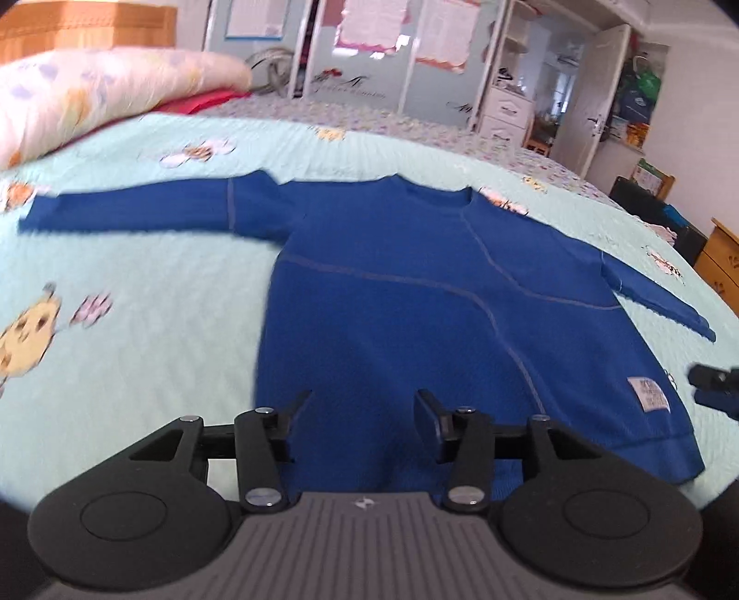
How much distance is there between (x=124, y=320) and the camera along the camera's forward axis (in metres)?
0.19

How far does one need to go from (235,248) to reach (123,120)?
2.062ft

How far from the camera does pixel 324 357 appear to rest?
201 millimetres

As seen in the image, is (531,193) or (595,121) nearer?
(531,193)

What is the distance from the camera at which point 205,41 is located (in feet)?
5.37

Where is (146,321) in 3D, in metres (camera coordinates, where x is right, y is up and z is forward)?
(-0.143, -0.005, 0.194)

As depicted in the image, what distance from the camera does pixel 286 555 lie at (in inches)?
1.75

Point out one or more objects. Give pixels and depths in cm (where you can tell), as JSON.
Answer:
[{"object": "rolled floral duvet", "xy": [93, 97]}, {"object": "pale green quilted bedspread", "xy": [139, 323], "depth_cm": 19.1}, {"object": "open cupboard", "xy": [638, 88]}]

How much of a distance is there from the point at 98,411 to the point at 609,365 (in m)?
0.38

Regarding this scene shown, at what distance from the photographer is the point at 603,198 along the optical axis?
1.02m

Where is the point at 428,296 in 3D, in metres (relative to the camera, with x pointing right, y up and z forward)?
(0.052, 0.014, 0.271)

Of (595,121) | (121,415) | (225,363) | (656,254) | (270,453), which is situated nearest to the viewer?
(270,453)

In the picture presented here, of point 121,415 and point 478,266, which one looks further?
point 478,266

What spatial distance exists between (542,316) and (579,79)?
11.631 ft

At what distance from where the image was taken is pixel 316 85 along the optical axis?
1966 millimetres

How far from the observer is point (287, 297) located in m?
0.23

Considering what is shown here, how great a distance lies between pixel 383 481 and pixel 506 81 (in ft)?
8.90

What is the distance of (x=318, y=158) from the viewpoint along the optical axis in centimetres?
51.3
